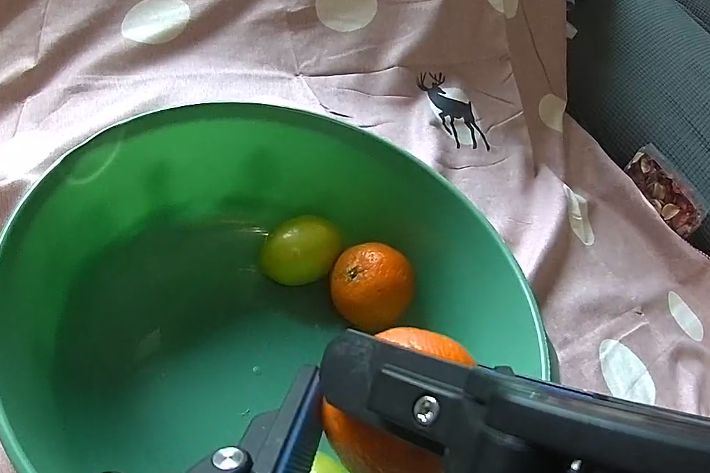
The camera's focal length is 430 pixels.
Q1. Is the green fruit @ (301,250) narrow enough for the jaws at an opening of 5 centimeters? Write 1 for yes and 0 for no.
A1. 1

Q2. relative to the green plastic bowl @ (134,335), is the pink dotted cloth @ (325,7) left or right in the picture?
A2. right

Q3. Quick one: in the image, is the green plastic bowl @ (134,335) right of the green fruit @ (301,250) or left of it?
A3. left

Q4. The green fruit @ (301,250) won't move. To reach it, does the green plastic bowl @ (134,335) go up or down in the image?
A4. up

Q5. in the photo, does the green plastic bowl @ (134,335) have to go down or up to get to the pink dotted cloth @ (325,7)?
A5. up

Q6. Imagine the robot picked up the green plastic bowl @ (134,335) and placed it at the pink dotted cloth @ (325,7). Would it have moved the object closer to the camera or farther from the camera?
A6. farther

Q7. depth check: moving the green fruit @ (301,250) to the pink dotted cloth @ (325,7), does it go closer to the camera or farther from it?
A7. farther

